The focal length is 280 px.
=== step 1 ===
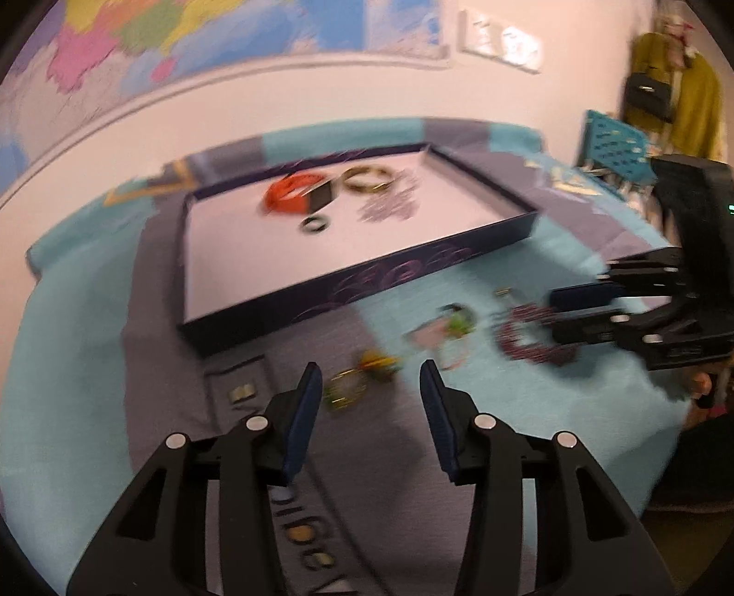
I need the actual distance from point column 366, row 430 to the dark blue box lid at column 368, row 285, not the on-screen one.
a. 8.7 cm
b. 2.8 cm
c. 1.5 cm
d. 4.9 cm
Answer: a
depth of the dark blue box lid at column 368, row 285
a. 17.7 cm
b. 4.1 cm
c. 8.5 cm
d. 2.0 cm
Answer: a
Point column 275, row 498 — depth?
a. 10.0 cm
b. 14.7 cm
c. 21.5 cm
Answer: a
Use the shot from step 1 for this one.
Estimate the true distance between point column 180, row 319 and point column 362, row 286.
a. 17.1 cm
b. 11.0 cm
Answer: b
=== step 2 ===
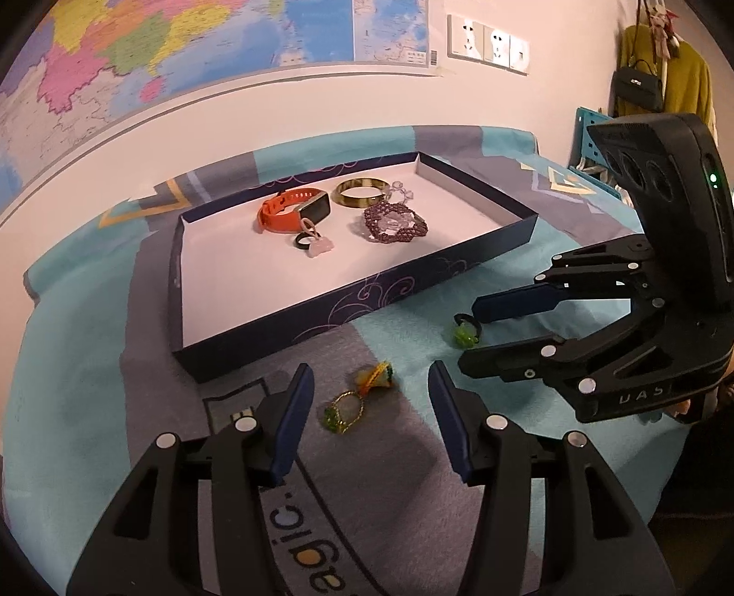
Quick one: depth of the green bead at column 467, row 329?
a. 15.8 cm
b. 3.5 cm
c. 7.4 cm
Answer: a
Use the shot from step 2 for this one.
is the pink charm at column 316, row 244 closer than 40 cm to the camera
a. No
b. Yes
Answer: b
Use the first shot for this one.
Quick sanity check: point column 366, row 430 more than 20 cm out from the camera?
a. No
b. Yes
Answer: a
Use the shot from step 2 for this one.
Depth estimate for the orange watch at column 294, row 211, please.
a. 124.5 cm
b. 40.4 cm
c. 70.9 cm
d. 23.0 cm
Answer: d
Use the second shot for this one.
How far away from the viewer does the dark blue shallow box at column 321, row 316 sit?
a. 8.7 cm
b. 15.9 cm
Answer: b
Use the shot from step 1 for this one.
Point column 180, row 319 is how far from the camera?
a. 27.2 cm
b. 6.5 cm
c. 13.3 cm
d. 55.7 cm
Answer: c
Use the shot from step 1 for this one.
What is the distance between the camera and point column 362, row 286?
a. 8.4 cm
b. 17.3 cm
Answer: b
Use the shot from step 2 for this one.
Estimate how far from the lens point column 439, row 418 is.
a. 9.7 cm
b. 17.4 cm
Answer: a
